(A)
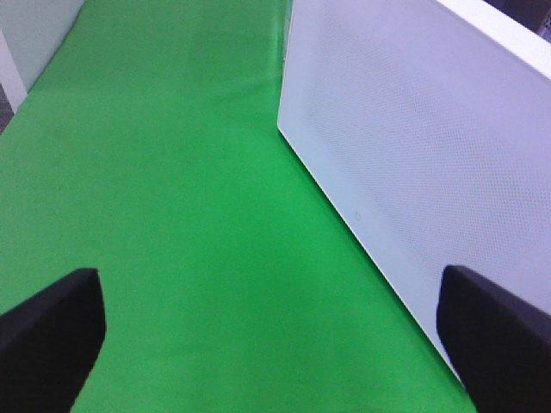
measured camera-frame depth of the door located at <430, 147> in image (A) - 31.5 cm
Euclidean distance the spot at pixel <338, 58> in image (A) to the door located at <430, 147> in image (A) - 12.5 cm
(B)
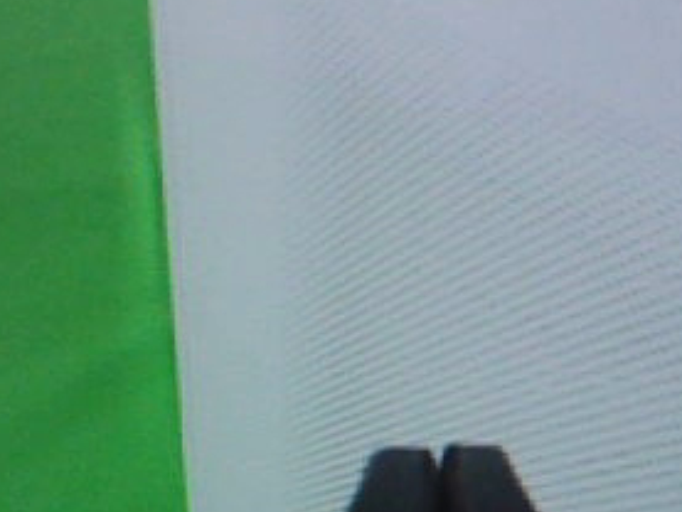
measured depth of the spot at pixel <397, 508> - 10.2 cm
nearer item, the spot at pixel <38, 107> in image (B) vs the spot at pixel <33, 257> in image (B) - the spot at pixel <33, 257> in image (B)
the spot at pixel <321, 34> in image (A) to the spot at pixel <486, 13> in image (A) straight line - 16.4 cm
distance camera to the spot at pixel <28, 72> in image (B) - 50.4 cm
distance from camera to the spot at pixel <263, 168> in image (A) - 50.8 cm
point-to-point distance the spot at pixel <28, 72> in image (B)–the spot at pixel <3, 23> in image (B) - 5.0 cm
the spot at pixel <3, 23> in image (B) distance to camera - 54.1 cm
